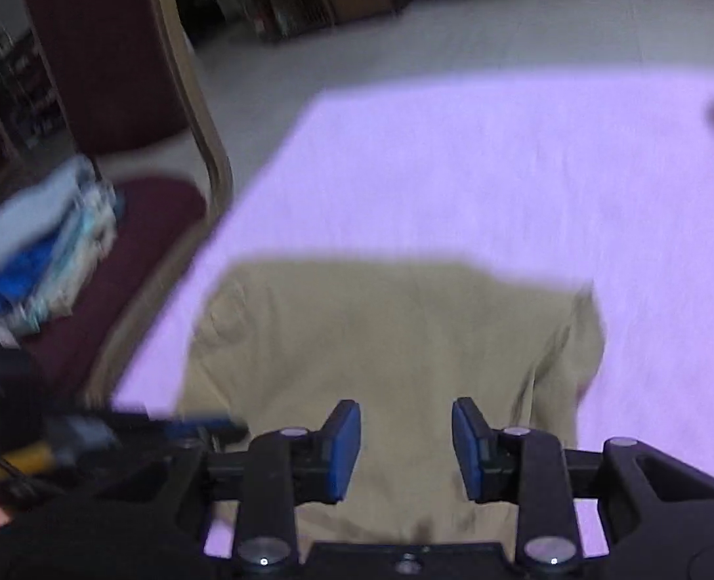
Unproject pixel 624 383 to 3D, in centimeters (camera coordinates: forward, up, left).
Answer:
(26.6, -5.8, -16.5)

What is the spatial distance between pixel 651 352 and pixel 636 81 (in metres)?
0.372

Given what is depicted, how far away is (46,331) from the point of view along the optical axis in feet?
1.545

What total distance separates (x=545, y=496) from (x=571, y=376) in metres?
0.220

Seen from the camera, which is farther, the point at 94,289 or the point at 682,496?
the point at 94,289

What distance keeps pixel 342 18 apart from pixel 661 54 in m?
1.568

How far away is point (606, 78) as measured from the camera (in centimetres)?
49.0

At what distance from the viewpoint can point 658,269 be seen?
30.6 centimetres

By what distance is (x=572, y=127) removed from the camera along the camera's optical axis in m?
0.447

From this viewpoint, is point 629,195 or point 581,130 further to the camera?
point 581,130

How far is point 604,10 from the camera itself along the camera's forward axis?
150.7 centimetres

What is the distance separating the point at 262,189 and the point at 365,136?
0.466 feet

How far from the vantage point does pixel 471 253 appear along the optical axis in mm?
387

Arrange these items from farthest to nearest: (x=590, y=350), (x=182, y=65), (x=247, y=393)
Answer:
(x=182, y=65) > (x=247, y=393) > (x=590, y=350)

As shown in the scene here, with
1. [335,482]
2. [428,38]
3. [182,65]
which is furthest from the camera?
[428,38]

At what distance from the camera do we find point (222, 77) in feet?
8.205

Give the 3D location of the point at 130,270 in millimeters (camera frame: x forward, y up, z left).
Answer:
(504, 22, 254)

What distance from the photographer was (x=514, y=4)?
1.783m

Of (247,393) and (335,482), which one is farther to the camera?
(247,393)

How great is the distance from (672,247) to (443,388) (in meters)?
0.208

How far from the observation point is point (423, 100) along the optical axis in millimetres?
590

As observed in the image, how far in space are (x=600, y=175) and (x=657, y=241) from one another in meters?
0.096

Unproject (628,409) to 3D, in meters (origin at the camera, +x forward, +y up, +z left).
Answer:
(0.255, -0.072, -0.162)
